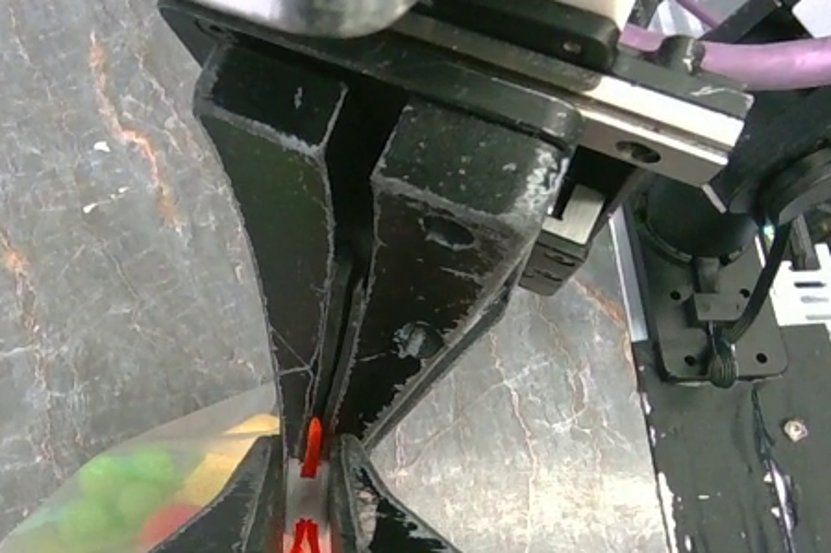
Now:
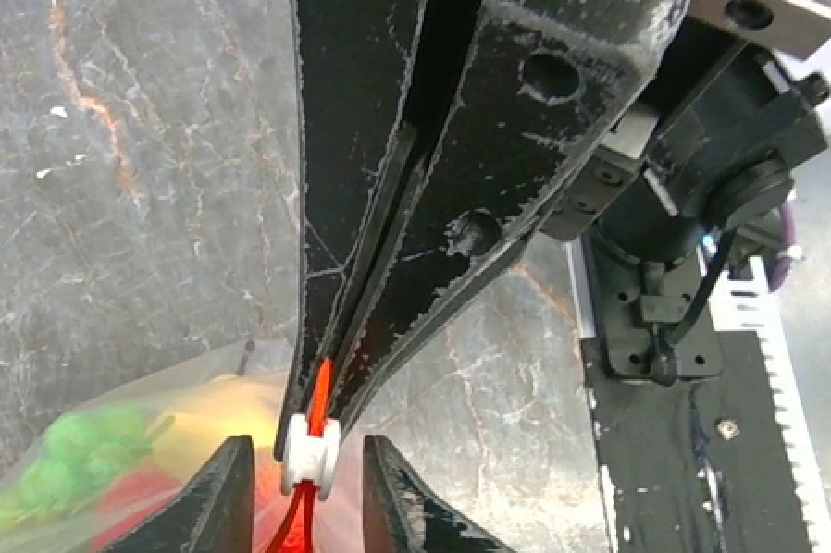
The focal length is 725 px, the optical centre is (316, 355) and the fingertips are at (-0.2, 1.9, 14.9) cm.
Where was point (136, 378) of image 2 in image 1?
[178, 413]
